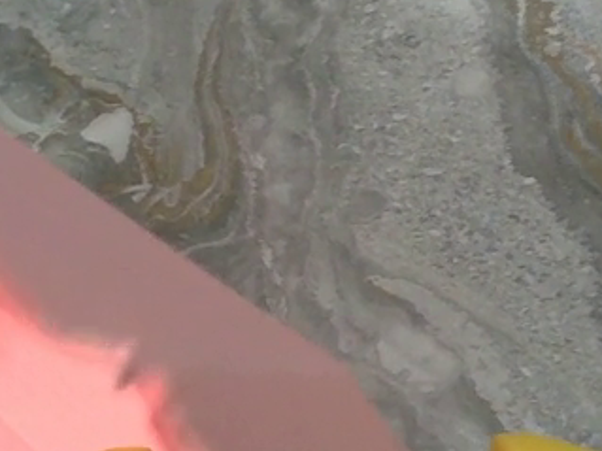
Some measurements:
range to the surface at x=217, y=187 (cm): 24.8
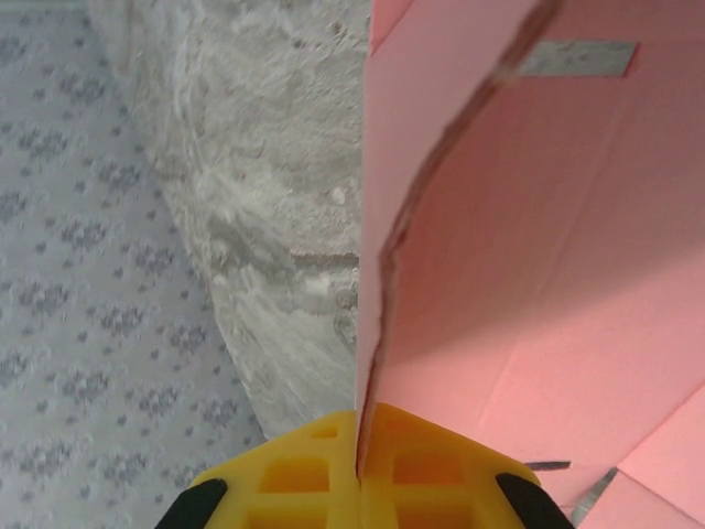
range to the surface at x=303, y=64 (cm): 22.7
